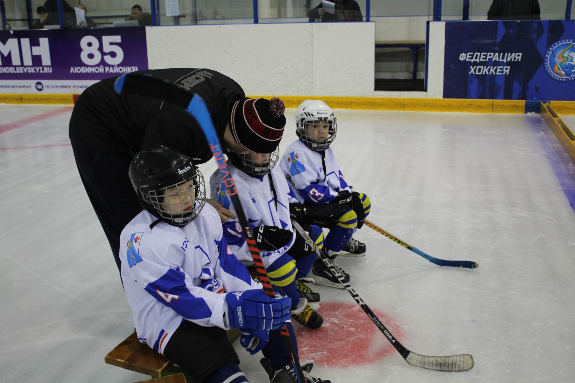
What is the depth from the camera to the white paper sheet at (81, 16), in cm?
773.0
